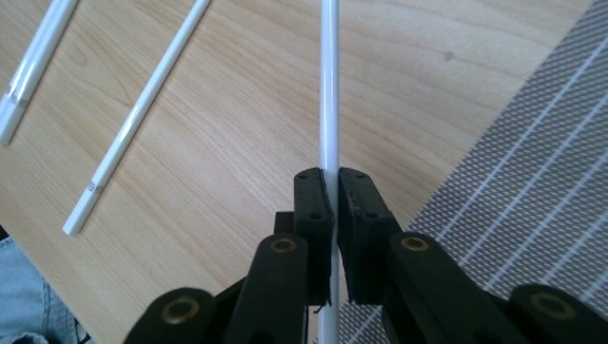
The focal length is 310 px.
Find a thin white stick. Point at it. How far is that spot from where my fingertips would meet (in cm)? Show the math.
Where the fingertips would meet: at (328, 190), depth ≈ 11.2 cm
Thin white stick: at (45, 40), depth ≈ 20.2 cm
Forward = object depth − fingertip depth = 20.2 − 11.2 = 9.0 cm
Right of the fingertips ≈ -17.8 cm
Down from the fingertips ≈ -9.2 cm
Distance = √(forward² + right² + down²) = √(9.0² + (-17.8)² + (-9.2)²) = 22.0 cm
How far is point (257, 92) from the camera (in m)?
0.161
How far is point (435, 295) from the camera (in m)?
0.054
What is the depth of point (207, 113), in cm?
16.9
